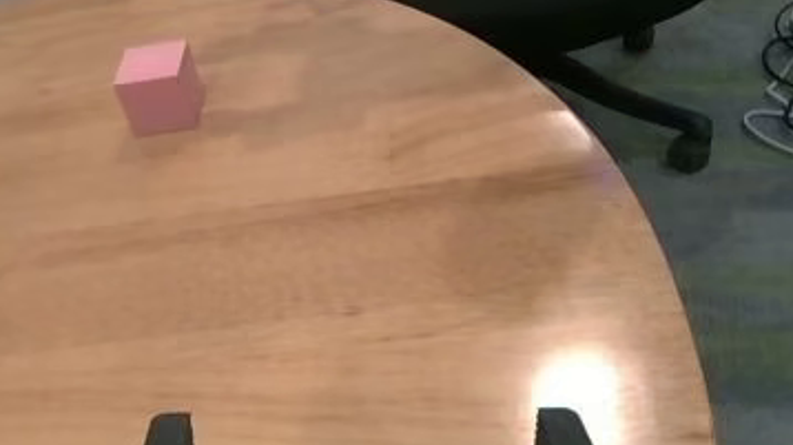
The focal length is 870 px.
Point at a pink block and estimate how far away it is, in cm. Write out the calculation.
Location: (158, 85)
Endpoints: (151, 46), (166, 131)
Size in the image = sqrt((166 - 151)^2 + (131 - 46)^2) = 86 px
Real size ≈ 3.9 cm
Depth = focal length * real size / size in the image = 870 * 3.9 / 86 = 39.5 cm
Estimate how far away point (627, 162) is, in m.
1.431
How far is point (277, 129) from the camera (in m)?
0.386
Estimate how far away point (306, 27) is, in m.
0.447
